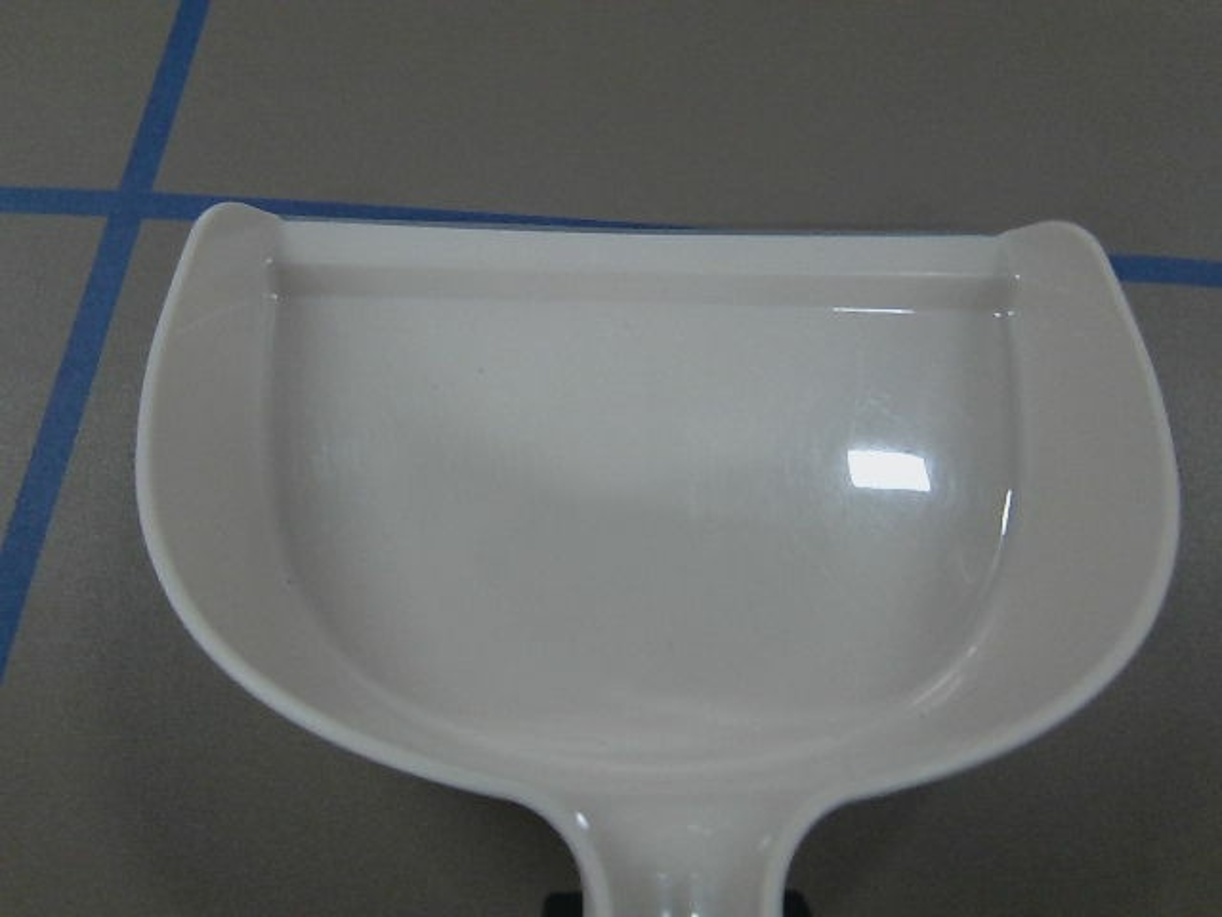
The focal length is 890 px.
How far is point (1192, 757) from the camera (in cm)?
22.0
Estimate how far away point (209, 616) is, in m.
0.181
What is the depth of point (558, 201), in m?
0.276
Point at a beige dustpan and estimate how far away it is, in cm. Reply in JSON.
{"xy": [632, 518], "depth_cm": 22.8}
